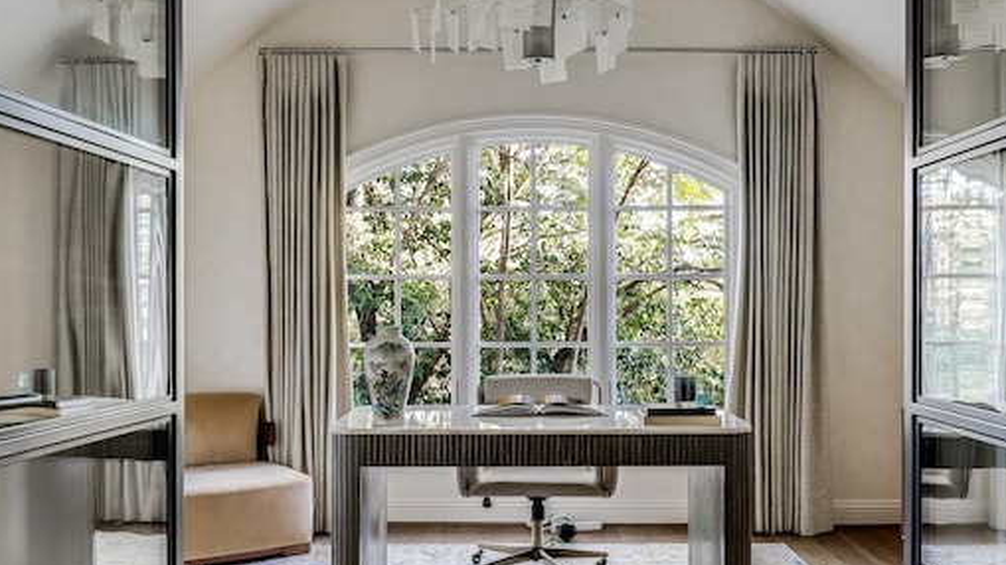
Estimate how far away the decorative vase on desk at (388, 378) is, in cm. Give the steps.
Edge pixels: (388, 324), (388, 422)
Actual size ≈ 35.6 cm
Apparent size = 422 − 324 = 98 px
Focal length ≈ 880 px
Distance from the camera = focal length × actual size / apparent size = 880 × 35.6 / 98 = 319.7 cm
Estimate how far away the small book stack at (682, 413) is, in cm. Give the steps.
Edge pixels: (643, 415), (721, 415)
Actual size ≈ 28.1 cm
Apparent size = 721 − 643 = 78 px
Distance from the camera = focal length × actual size / apparent size = 880 × 28.1 / 78 = 317.0 cm
